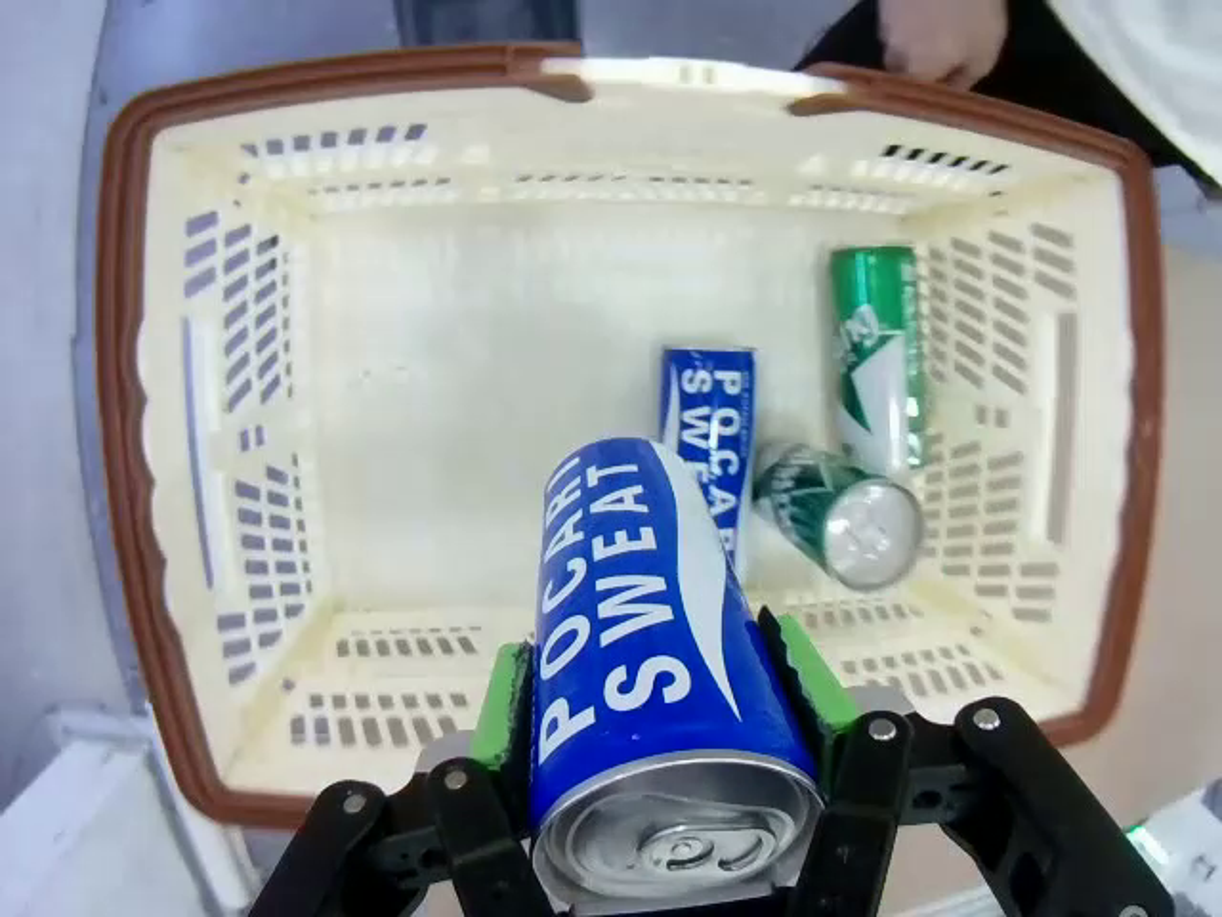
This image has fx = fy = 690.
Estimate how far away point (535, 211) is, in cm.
37.1
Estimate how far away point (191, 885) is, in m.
1.164
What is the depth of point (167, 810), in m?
1.202
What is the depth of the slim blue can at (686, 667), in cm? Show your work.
Physical size: about 4.3 cm
Opposite edges: (533, 686), (769, 658)
Size in the image = sqrt((769 - 533)^2 + (686 - 658)^2) = 238 px
Distance from the camera = focal length * physical size / size in the image = 690 * 4.3 / 238 = 12.5 cm
